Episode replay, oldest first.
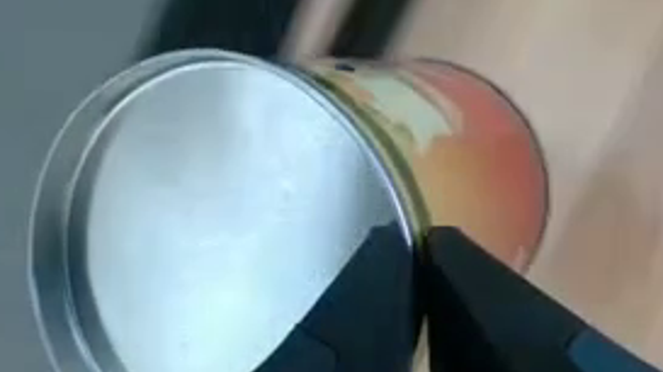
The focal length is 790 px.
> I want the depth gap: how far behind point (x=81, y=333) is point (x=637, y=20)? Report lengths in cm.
16.4cm
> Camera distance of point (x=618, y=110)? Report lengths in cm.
29.5cm
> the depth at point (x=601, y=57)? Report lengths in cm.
29.9cm
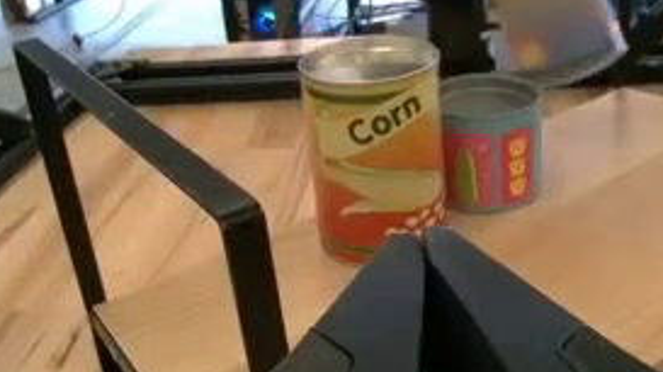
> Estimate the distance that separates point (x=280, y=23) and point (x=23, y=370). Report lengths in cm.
176.8cm
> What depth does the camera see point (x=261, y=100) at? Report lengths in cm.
73.8cm
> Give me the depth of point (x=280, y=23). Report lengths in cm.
210.5cm
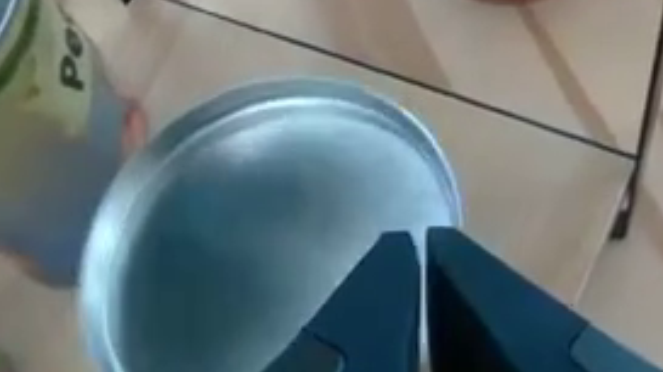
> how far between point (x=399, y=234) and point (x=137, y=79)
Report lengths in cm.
18.5cm
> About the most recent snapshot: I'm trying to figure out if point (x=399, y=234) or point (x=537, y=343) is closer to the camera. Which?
point (x=537, y=343)
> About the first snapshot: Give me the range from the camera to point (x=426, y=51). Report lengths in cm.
33.1cm
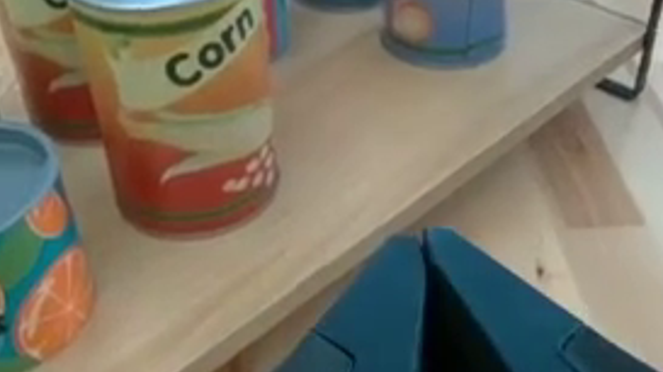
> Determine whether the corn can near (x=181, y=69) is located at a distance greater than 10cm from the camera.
yes
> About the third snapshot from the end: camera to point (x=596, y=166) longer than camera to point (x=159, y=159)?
yes
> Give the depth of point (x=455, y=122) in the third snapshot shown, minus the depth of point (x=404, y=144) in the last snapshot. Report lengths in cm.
-11.1cm
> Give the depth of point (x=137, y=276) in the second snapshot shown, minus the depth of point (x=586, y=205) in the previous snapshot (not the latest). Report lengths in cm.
27.9cm
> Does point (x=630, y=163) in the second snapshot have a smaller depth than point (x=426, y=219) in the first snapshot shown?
no
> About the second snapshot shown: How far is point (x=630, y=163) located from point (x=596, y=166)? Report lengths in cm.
2.0cm
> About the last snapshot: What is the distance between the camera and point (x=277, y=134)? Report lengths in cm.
35.2cm
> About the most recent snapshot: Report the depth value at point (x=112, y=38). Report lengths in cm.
24.9cm
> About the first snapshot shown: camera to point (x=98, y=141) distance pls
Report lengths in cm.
12.5cm
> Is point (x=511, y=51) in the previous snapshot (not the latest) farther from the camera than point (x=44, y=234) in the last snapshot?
yes
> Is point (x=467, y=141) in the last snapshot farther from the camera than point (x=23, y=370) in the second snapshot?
no
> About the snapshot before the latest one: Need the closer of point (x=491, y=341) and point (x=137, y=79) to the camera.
point (x=491, y=341)
